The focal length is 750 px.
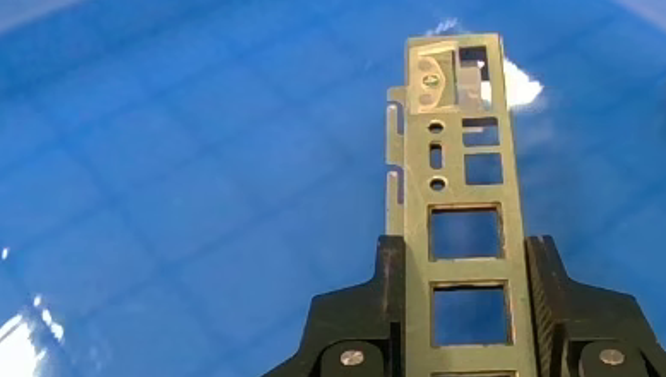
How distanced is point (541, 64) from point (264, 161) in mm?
103

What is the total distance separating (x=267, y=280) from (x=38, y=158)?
0.086 metres

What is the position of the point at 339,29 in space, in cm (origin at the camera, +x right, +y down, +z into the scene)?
(0.4, -5.6, 27.5)

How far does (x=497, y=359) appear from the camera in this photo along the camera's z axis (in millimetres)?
146

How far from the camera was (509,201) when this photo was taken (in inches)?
6.81

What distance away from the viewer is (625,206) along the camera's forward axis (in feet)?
0.698

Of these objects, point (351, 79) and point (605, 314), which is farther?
point (351, 79)

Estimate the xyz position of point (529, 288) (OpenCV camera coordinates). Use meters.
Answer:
(0.043, 0.022, 0.156)

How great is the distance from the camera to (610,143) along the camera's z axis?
0.230m

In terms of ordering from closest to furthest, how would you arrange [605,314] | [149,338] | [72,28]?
[605,314]
[149,338]
[72,28]

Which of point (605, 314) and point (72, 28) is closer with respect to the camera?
point (605, 314)

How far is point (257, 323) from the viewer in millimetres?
195

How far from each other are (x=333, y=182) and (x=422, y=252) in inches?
2.52

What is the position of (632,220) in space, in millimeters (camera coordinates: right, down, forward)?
(87, 9, 209)

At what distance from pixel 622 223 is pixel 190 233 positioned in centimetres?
12.4

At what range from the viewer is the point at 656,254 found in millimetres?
200

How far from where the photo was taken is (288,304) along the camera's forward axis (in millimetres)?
198

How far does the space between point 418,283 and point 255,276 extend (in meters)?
0.058

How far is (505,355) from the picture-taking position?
146mm

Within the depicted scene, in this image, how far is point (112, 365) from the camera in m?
0.189

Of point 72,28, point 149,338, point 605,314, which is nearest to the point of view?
point 605,314

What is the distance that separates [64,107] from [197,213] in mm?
67

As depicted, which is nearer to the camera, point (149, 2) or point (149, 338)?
point (149, 338)
